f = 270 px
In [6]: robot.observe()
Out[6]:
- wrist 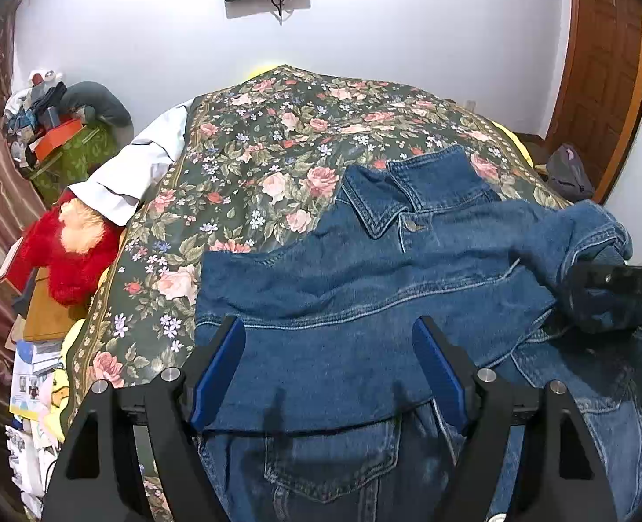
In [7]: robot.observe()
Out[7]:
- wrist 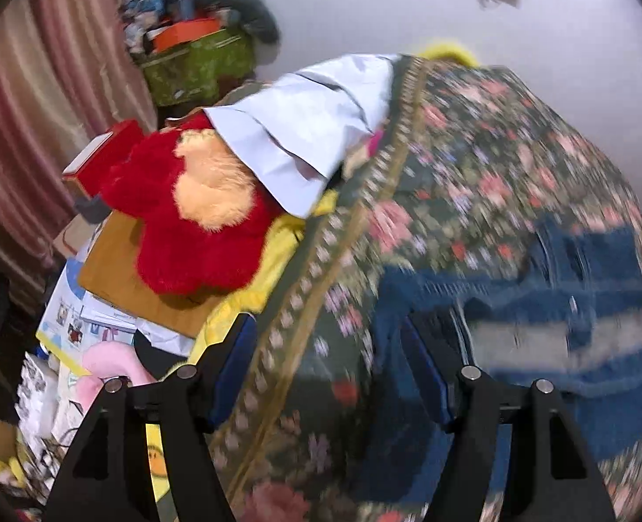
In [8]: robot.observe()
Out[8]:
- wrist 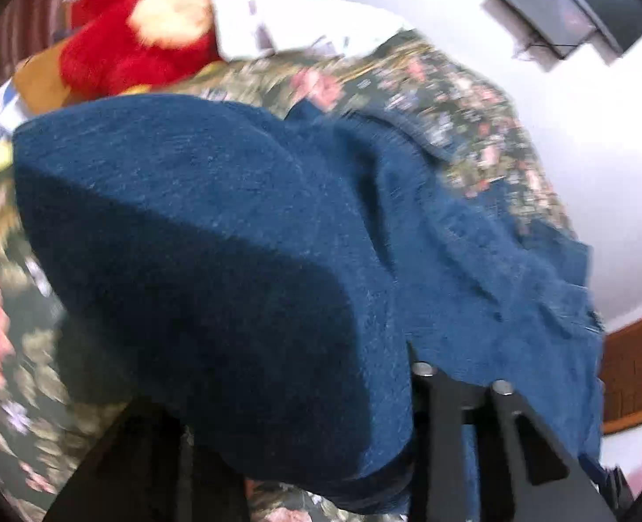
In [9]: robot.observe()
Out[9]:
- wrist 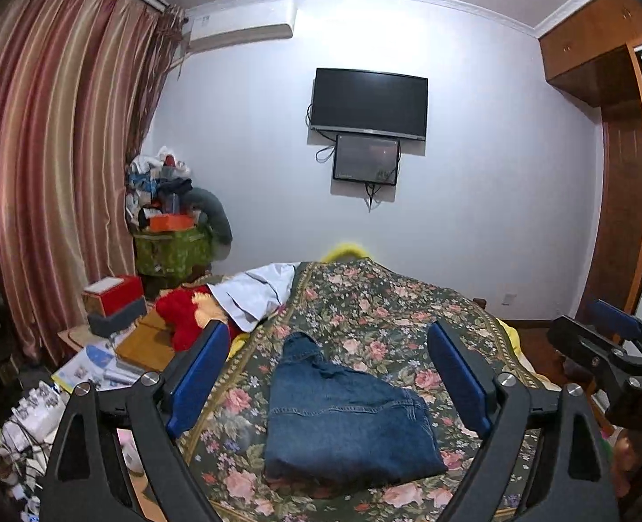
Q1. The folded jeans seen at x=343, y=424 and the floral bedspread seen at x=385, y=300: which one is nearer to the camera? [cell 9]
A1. the folded jeans

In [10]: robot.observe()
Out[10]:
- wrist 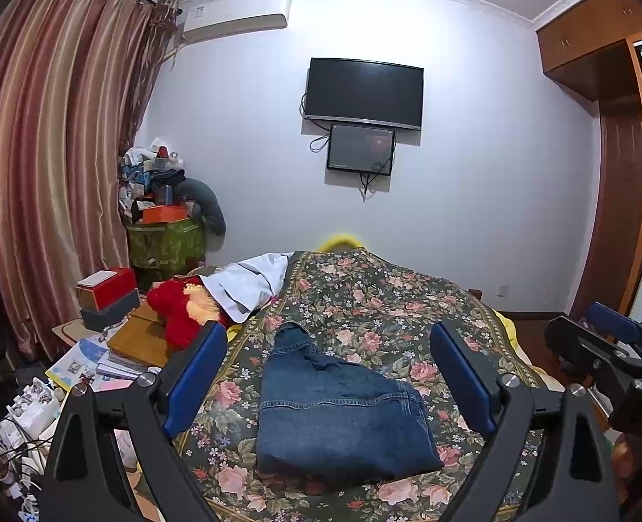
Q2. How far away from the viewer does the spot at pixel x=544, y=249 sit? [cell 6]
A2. approx. 21.8 centimeters

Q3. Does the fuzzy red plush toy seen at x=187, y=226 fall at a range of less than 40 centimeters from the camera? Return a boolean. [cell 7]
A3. true

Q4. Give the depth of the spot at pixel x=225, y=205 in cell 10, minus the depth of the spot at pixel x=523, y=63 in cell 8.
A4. 114.3 centimeters

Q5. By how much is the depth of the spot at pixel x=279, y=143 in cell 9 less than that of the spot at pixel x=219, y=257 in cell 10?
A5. 26.7 centimeters

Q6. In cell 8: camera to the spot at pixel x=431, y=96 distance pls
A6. approx. 31.6 centimeters

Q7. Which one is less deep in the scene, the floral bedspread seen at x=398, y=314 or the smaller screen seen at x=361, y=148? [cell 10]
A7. the floral bedspread

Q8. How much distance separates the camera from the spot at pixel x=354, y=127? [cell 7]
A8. approx. 38.3 centimeters

